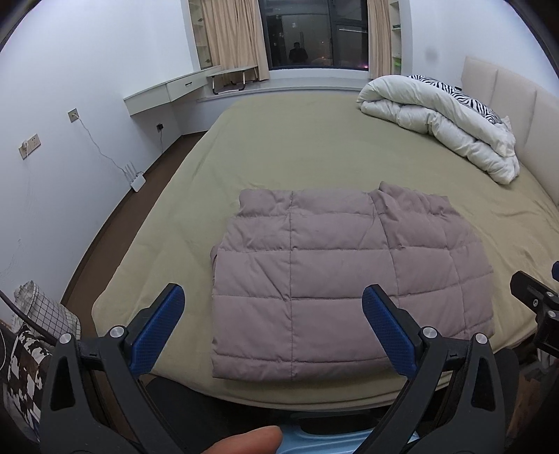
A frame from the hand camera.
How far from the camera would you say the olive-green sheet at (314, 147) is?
62.4 centimeters or so.
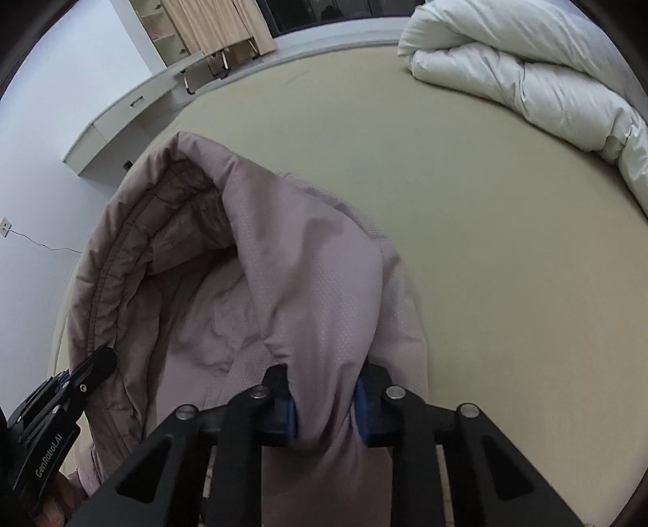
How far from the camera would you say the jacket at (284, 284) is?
10.1 centimeters or so.
